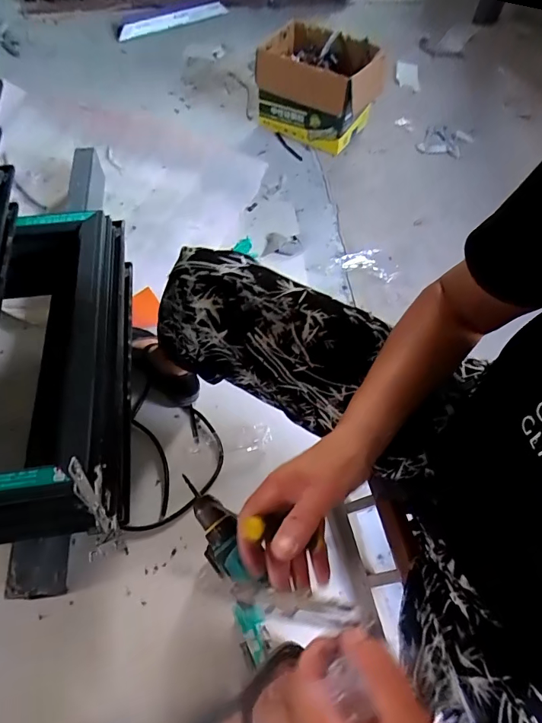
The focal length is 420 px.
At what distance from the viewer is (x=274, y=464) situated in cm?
89.6

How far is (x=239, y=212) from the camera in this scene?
1243 millimetres

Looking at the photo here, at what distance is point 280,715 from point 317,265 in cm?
94.3

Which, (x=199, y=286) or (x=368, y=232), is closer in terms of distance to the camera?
(x=199, y=286)

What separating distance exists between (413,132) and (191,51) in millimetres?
868

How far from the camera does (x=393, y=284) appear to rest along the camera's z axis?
1.108 metres

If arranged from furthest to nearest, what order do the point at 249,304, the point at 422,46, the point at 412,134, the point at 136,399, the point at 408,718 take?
the point at 422,46 > the point at 412,134 > the point at 136,399 > the point at 249,304 > the point at 408,718

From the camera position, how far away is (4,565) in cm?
76.0

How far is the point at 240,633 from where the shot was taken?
716 mm

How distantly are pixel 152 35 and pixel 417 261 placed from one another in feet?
4.171

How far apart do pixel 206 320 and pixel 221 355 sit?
0.057 m

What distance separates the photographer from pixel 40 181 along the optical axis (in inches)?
49.16

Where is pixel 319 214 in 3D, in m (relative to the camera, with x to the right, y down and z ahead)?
(0.142, -0.430, 1.245)

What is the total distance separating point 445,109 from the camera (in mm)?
1540

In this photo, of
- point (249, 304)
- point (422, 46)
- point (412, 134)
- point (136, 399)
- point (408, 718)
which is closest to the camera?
point (408, 718)

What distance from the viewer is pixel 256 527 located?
339mm

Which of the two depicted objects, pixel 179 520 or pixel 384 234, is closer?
pixel 179 520

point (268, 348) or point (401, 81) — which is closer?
point (268, 348)

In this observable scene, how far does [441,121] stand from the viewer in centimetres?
151.8

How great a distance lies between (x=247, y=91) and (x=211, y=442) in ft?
4.262

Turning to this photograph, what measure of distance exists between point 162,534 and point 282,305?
1.817ft

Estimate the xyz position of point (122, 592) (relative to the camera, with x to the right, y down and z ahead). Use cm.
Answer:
(-26.4, 41.2, 75.7)

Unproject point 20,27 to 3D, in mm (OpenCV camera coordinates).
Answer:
(-1011, -1350, 1714)
